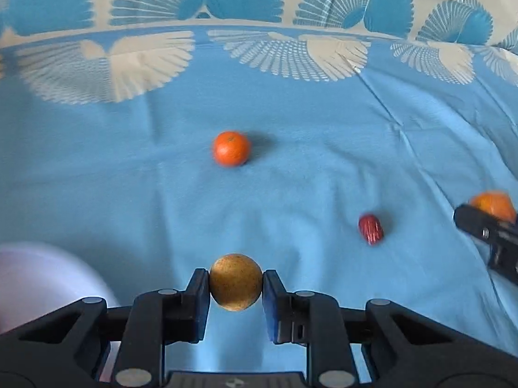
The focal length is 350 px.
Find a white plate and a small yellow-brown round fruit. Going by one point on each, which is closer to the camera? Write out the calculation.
White plate: pixel (16, 269), depth: about 24.6 cm
Small yellow-brown round fruit: pixel (236, 282), depth: about 13.9 cm
Compare the depths: 13.9 < 24.6
Closer to the camera: small yellow-brown round fruit
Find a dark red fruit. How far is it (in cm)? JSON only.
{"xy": [371, 229], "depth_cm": 31.5}
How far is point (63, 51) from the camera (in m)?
0.437
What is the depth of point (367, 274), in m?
0.299
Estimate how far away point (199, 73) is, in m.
0.448
